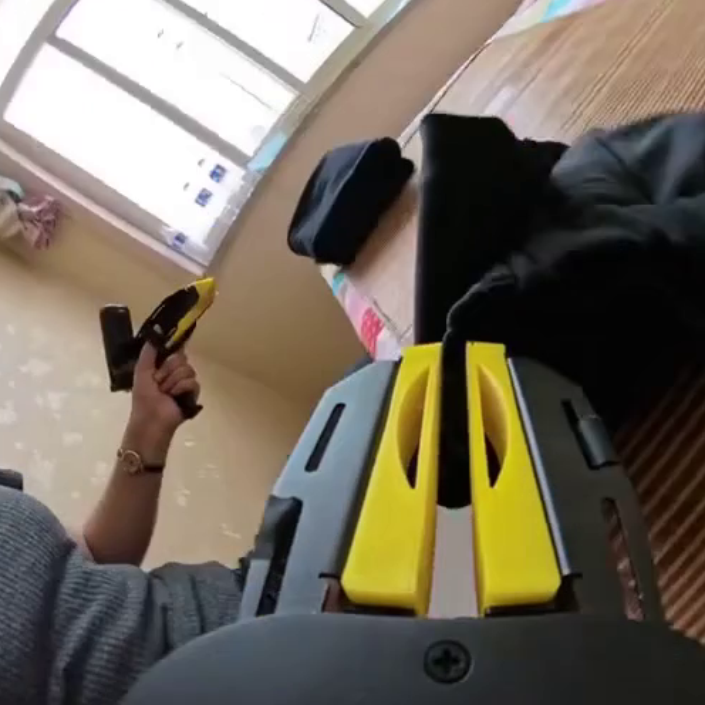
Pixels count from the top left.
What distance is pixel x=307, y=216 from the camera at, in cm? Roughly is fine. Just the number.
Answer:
97
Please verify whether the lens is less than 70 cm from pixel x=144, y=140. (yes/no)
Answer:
No.
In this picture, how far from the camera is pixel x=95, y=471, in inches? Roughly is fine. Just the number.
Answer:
39
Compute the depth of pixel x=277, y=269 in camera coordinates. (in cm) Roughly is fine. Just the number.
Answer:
176
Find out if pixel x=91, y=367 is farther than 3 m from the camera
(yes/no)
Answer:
No.
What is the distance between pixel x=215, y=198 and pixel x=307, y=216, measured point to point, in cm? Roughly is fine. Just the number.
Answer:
94
